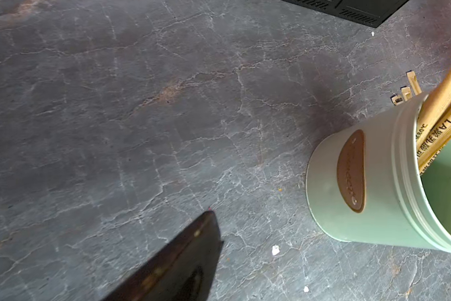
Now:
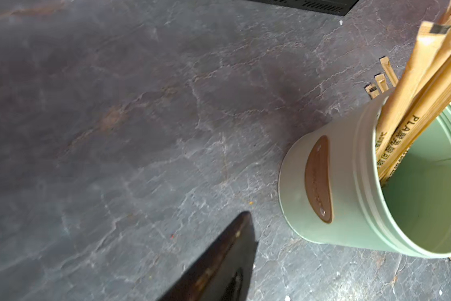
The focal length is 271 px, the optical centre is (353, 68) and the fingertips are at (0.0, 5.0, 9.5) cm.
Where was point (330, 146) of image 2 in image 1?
[365, 139]
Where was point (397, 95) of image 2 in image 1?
[440, 90]
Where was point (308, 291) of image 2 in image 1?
[325, 285]
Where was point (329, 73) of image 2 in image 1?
[359, 79]
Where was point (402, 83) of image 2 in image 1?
[449, 77]
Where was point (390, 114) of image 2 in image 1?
[432, 107]
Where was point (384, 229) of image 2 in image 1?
[421, 218]
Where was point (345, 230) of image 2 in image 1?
[374, 222]
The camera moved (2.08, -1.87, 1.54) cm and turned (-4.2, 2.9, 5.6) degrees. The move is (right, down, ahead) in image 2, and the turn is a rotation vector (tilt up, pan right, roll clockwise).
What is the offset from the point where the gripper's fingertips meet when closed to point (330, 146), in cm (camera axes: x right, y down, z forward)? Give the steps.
Match in image 1: (365, 139)
Lens distortion: small
With the camera's turn undone = (365, 139) rotated by (4.2, -2.9, -5.6) degrees = (357, 117)
Shift in y = 117 - 146 = -29 px
Pixels from centre = 117 - 68 = 49 px
Depth = (focal length * move down - pixels from centre * move ahead) / shift = (271 * (-1.87) - 49 * 1.54) / (-29) = (-506.77 - 75.46) / (-29) = -582.23 / (-29) = 20.1 cm
Right of the camera ≈ -1.7 cm
Down from the camera ≈ 5.4 cm
From the fingertips = (right, down, depth) - fingertips = (-1.7, 5.4, 20.1) - (0.0, 5.0, 9.5) = (-1.7, 0.4, 10.6) cm
Would the fingertips close on that exact spot? no
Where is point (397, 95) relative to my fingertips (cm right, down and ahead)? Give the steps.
Match in image 1: (440, 90)
Lens distortion: small
With the camera's turn undone = (440, 90) rotated by (4.2, -2.9, -5.6) degrees = (426, 62)
Shift in y = 62 - 95 = -33 px
Pixels from centre = 62 - 68 = -6 px
Depth = (focal length * move down - pixels from centre * move ahead) / shift = (271 * (-1.87) - (-6) * 1.54) / (-33) = (-506.77 - (-9.24)) / (-33) = -497.53 / (-33) = 15.1 cm
Right of the camera = (x - centre x) * depth / focal length = (397 - 353) * 15.1 / 271 = 2.5 cm
Down from the camera = (y - centre y) * depth / focal length = (95 - 68) * 15.1 / 271 = 1.5 cm
From the fingertips = (right, down, depth) - fingertips = (2.5, 1.5, 15.1) - (0.0, 5.0, 9.5) = (2.5, -3.5, 5.6) cm
Would the fingertips close on that exact spot? no
